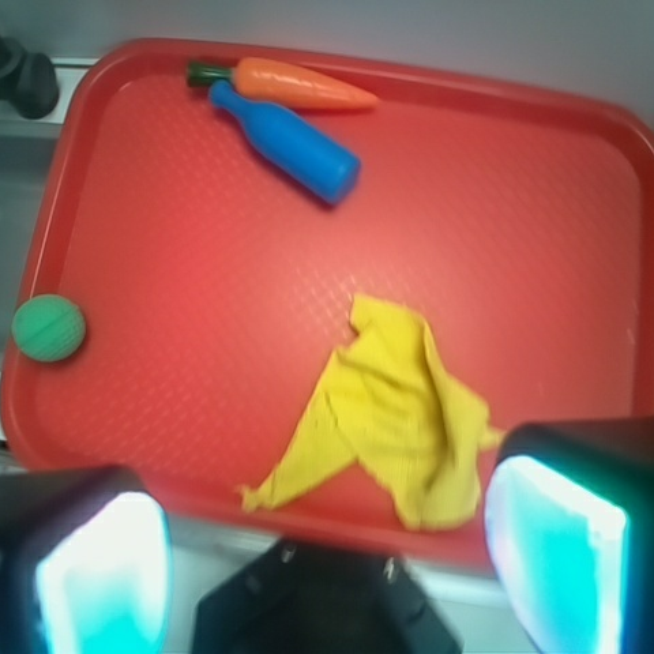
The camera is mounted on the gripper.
Let's figure out how wide the blue bottle at 279,135 is.
A. 30 mm
B. 59 mm
C. 116 mm
D. 16 mm
Answer: A.
How far do you reckon the blue bottle at 279,135 is from the carrot at 289,85?
A. 81 mm
B. 21 mm
C. 41 mm
Answer: C.
